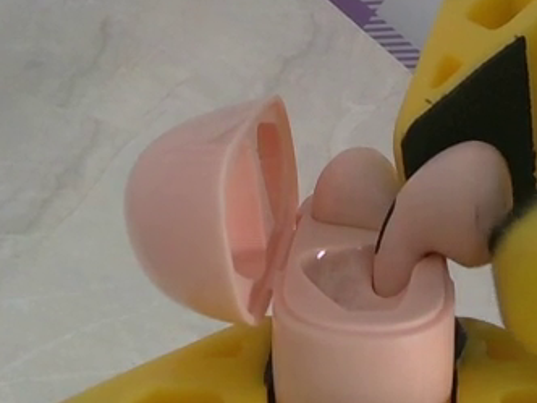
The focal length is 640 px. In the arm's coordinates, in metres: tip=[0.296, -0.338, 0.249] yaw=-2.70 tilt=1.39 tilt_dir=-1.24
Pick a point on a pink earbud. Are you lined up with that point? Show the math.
Pink earbud: pixel (442, 206)
Going straight down, the gripper lands at: (365, 357)
Error right in the image ≈ -0.009 m (measured in the arm's xy plane; from this camera angle, the point appears right of the landing spot)
Error up in the image ≈ -0.001 m
Image right, in the arm's axes = (cos(yaw), sin(yaw)) = (cos(-2.70), sin(-2.70)) = (-0.904, -0.427)
Image up, in the arm's axes = (-sin(yaw), cos(yaw)) = (0.427, -0.904)
Move = error right × image right + error up × image up = -0.009 × (-0.904, -0.427) + (-0.001) × (0.427, -0.904) = (0.008, 0.005) m
Goal = tip + move = (0.296, -0.338) + (0.008, 0.005) = (0.304, -0.333) m
Distance to move = √(0.008² + 0.005²) = 0.009 m
Lined up (within 0.02 m)? 0.009 < 0.02, so yes
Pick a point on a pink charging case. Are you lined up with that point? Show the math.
Pink charging case: pixel (355, 366)
Going straight down, the gripper lands at: (365, 357)
Error right in the image ≈ -0.016 m
Error up in the image ≈ -0.018 m
Image right, in the arm's axes = (cos(yaw), sin(yaw)) = (cos(-2.70), sin(-2.70)) = (-0.904, -0.427)
Image up, in the arm's axes = (-sin(yaw), cos(yaw)) = (0.427, -0.904)
Move = error right × image right + error up × image up = -0.016 × (-0.904, -0.427) + (-0.018) × (0.427, -0.904) = (0.007, 0.023) m
Goal = tip + move = (0.296, -0.338) + (0.007, 0.023) = (0.303, -0.315) m
Distance to move = √(0.007² + 0.023²) = 0.024 m
Lined up (within 0.02 m)? 0.024 ≥ 0.02, so no
